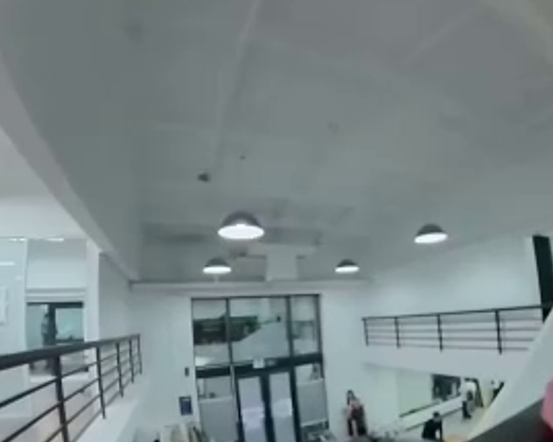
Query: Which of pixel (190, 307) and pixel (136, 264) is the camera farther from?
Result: Pixel (190, 307) lies farther out.
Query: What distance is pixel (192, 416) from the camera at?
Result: Around 20.0 ft.
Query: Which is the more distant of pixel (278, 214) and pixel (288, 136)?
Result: Pixel (278, 214) is further away.
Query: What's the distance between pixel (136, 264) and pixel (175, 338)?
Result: Roughly 6.1 ft in a straight line.
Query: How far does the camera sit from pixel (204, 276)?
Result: 23.5 ft.
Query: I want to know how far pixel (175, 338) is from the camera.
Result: Looks like 21.6 ft.
